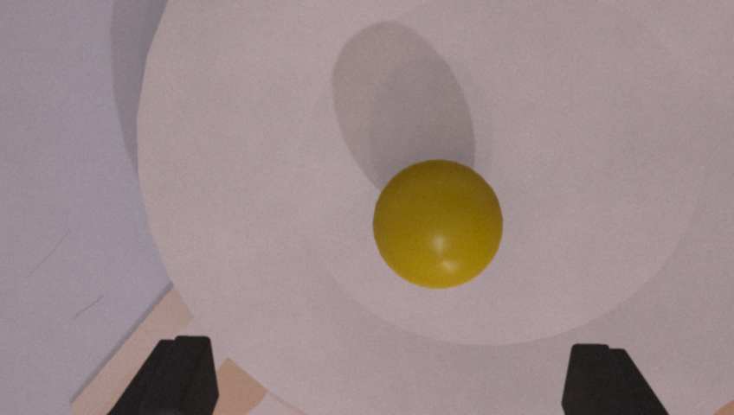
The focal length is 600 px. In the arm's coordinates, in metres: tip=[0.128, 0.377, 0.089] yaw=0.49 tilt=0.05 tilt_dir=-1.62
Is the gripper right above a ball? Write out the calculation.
Ball: pixel (437, 224)
Where the gripper would land: (393, 250)
Gap right in the image ≈ 0.011 m
Gap up in the image ≈ 0.011 m
Image right, in the arm's axes = (cos(yaw), sin(yaw)) = (cos(0.49), sin(0.49)) = (0.882, 0.471)
Image up, in the arm's axes = (-sin(yaw), cos(yaw)) = (-0.471, 0.882)
Move = gap right × image right + gap up × image up = 0.011 × (0.882, 0.471) + 0.011 × (-0.471, 0.882) = (0.005, 0.015) m
Target = tip + move = (0.128, 0.377) + (0.005, 0.015) = (0.133, 0.392) m
Distance to move = √(0.005² + 0.015²) = 0.016 m
Lined up (within 0.02 m)? 0.016 < 0.02, so yes
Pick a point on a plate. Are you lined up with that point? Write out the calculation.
Plate: pixel (492, 96)
Where the gripper would land: (393, 250)
Gap right in the image ≈ 0.029 m
Gap up in the image ≈ 0.035 m
Image right, in the arm's axes = (cos(yaw), sin(yaw)) = (cos(0.49), sin(0.49)) = (0.882, 0.471)
Image up, in the arm's axes = (-sin(yaw), cos(yaw)) = (-0.471, 0.882)
Move = gap right × image right + gap up × image up = 0.029 × (0.882, 0.471) + 0.035 × (-0.471, 0.882) = (0.009, 0.045) m
Target = tip + move = (0.128, 0.377) + (0.009, 0.045) = (0.137, 0.422) m
Distance to move = √(0.009² + 0.045²) = 0.046 m
Lined up (within 0.02 m)? 0.046 ≥ 0.02, so no
